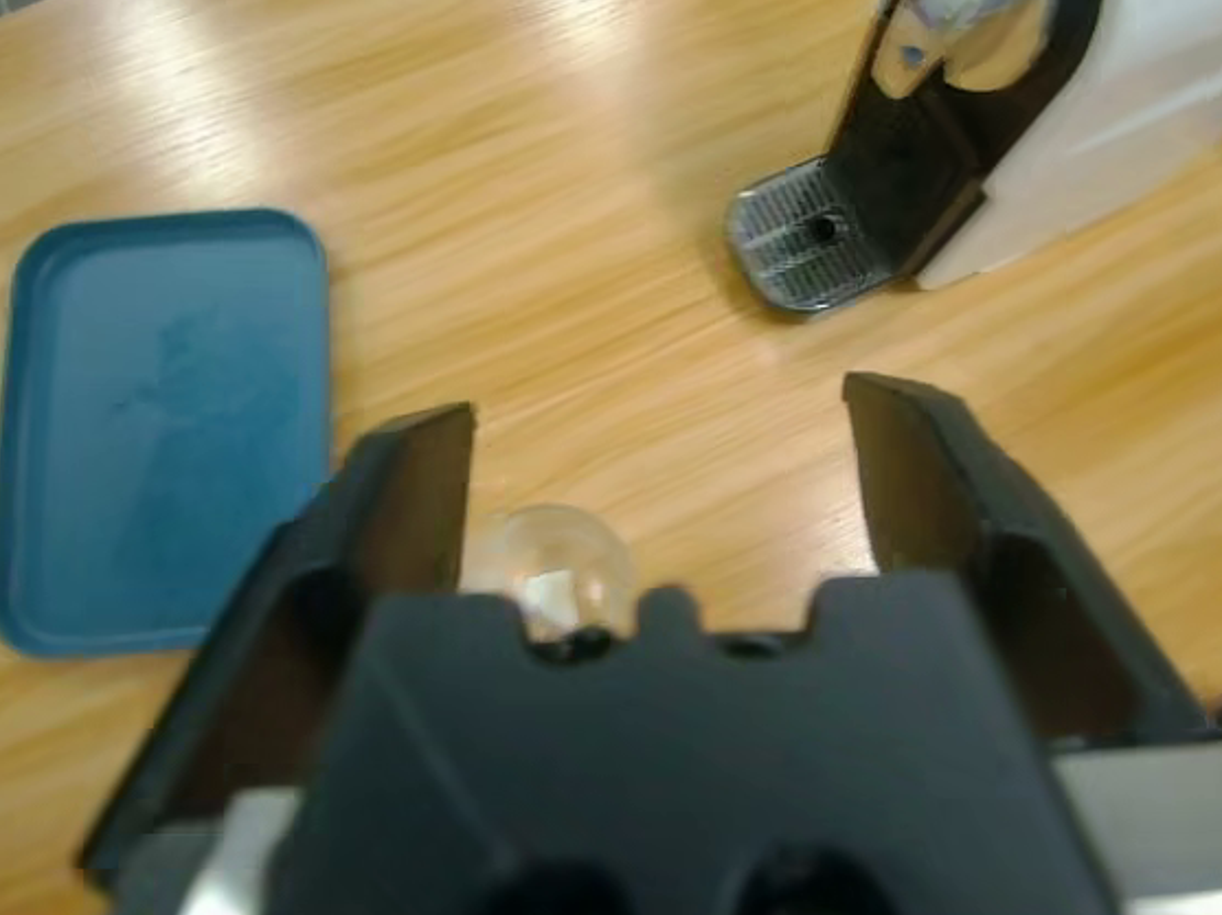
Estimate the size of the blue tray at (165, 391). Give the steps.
Real size ~ 23.9 cm
Opposite edges: (157, 218), (157, 648)
Size in the image = 648 - 218 = 430 px
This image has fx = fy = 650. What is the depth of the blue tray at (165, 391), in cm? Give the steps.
Depth = focal length * real size / size in the image = 650 * 23.9 / 430 = 36.1 cm
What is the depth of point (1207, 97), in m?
0.274
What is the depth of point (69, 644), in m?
0.323
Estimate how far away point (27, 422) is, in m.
0.344
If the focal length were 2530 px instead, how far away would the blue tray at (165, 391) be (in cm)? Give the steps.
Depth = focal length * real size / size in the image = 2530 * 23.9 / 430 = 140.6 cm
